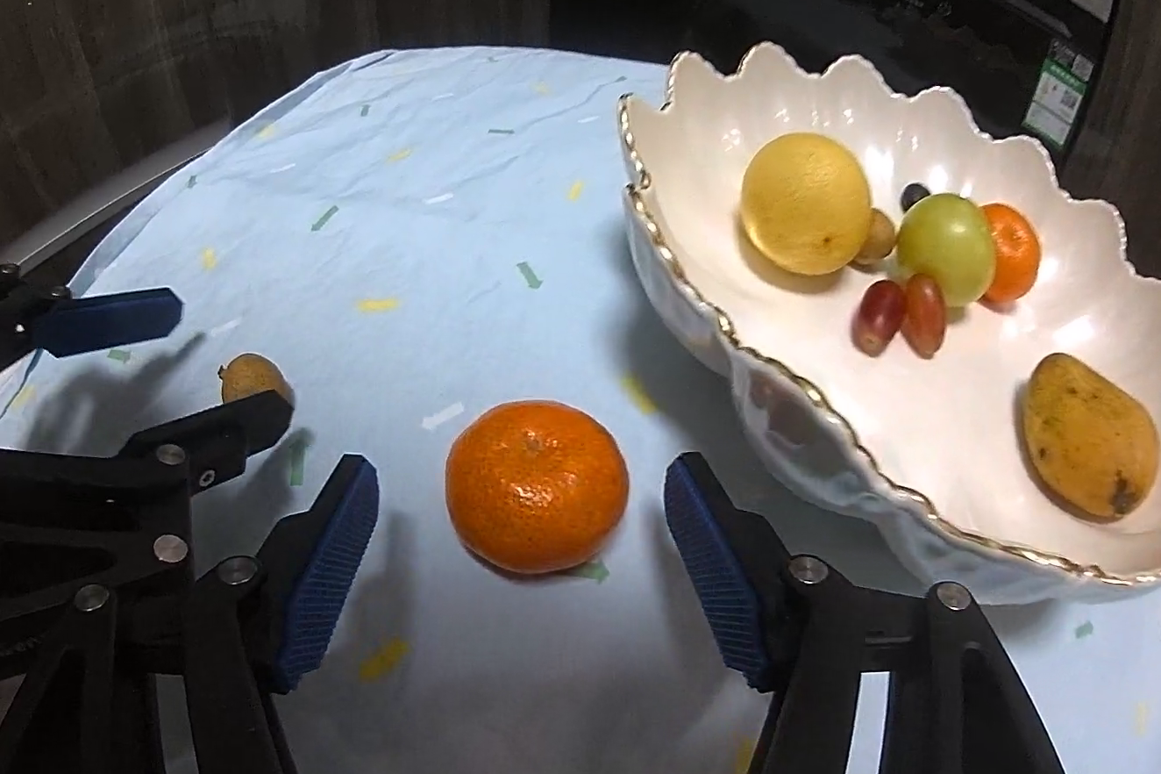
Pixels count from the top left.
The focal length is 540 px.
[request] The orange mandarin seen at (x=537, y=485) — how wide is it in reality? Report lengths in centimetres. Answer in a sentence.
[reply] The width across the orange mandarin seen at (x=537, y=485) works out to 4 centimetres.
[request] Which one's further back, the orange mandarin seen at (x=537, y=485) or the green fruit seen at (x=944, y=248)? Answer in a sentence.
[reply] Comparing the orange mandarin seen at (x=537, y=485) with the green fruit seen at (x=944, y=248), the object at greater depth is the green fruit.
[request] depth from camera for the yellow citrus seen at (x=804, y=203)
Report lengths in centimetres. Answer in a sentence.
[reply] The yellow citrus seen at (x=804, y=203) has a depth from the camera of 17 centimetres.
